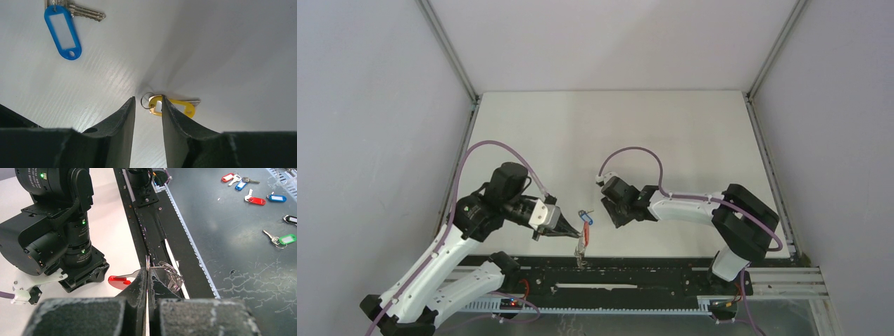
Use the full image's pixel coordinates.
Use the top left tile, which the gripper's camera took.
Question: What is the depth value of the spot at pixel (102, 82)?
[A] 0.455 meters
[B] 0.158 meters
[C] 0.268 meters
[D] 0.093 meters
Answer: B

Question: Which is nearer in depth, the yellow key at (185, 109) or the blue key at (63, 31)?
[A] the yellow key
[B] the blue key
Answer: B

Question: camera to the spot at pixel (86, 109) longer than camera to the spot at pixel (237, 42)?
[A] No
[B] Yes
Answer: B

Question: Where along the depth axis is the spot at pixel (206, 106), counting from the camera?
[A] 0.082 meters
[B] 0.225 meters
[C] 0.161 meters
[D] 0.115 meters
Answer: C

